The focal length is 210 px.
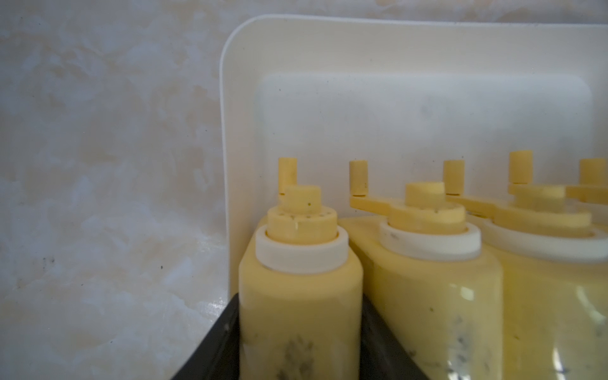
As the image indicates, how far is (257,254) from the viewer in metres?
0.072

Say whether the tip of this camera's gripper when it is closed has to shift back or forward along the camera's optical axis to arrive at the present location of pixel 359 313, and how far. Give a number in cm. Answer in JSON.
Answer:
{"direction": "back", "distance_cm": 2.3}

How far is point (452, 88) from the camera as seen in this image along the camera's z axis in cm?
15.2

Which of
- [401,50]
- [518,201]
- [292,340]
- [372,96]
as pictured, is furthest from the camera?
[372,96]

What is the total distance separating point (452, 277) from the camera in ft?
0.201

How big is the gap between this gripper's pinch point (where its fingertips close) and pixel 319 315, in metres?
0.036

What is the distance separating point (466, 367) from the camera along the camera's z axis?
60mm

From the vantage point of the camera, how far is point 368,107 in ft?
0.488

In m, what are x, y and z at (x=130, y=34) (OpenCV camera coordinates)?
(-0.113, -0.093, 0.140)

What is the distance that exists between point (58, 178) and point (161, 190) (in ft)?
0.216

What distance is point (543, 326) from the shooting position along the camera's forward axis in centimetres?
7.2

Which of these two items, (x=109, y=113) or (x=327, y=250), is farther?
(x=109, y=113)

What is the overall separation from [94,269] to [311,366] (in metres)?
0.163

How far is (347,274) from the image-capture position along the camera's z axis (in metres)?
0.070

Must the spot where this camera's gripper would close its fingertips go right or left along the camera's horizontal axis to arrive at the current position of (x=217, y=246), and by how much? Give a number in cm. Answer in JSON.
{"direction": "left", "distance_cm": 5.8}

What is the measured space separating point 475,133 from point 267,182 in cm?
15.2

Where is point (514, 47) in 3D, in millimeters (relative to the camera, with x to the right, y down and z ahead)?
(129, -78, 128)

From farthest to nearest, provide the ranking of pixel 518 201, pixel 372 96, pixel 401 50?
1. pixel 372 96
2. pixel 401 50
3. pixel 518 201

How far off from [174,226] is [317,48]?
0.463 ft

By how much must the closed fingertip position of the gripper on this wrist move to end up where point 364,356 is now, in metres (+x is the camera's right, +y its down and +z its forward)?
(0.023, 0.008, -0.017)

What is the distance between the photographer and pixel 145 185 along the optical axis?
0.143 meters

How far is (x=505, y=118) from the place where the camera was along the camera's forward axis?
15.4 centimetres

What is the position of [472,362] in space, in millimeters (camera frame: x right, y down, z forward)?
(49, 47, 61)

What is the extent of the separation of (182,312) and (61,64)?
0.567ft

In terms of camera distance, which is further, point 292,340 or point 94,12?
point 94,12

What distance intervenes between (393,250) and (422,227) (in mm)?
12
